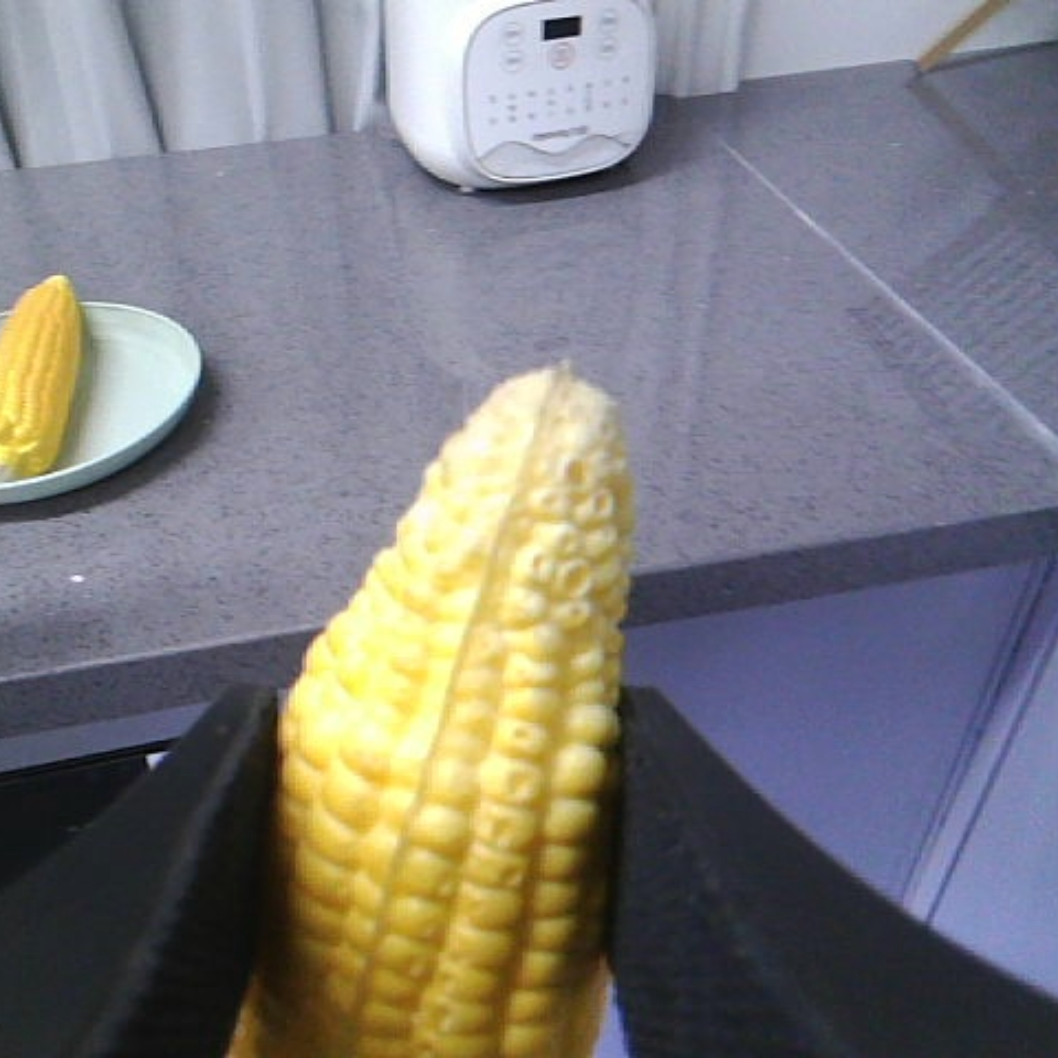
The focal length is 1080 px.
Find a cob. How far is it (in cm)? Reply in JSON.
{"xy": [441, 816], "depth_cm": 9.6}
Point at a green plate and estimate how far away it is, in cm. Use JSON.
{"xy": [139, 375], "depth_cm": 68.1}
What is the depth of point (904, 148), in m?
0.93
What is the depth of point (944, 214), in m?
0.83
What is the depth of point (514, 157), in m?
0.85
